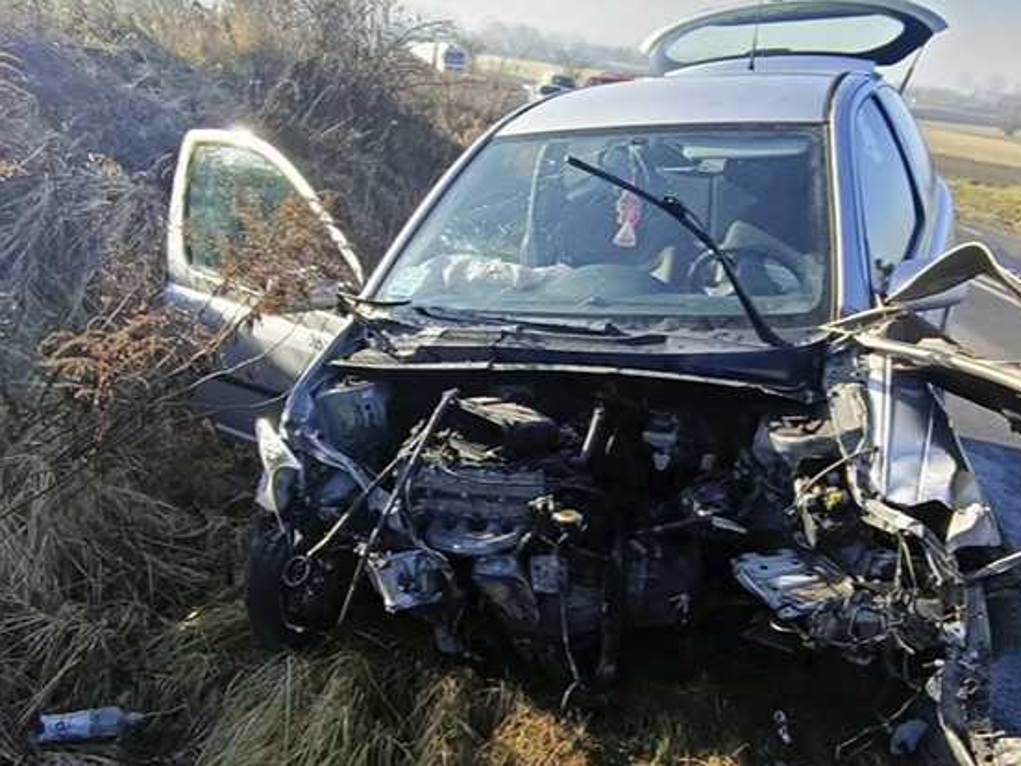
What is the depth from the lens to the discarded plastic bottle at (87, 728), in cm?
288.7
